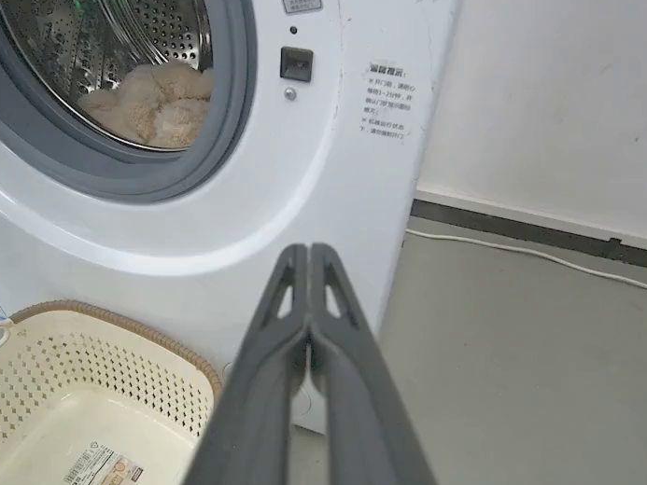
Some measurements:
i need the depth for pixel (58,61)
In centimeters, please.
52.2 centimetres

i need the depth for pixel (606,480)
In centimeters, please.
60.1 centimetres

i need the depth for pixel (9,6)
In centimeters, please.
45.6 centimetres

